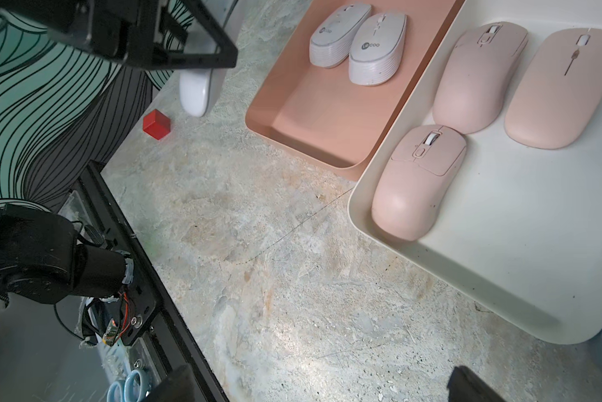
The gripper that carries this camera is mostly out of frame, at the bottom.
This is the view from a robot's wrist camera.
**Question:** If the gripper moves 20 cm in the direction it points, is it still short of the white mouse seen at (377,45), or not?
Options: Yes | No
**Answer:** Yes

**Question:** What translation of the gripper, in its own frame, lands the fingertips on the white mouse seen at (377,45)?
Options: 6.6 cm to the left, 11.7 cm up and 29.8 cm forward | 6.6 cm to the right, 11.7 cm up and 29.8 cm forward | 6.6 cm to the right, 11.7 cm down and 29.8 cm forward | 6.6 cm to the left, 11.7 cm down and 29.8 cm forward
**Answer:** 6.6 cm to the right, 11.7 cm up and 29.8 cm forward

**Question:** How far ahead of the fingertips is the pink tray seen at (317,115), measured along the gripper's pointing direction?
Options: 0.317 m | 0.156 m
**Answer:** 0.317 m

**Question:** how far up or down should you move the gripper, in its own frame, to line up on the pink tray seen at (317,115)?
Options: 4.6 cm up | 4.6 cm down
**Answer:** 4.6 cm up

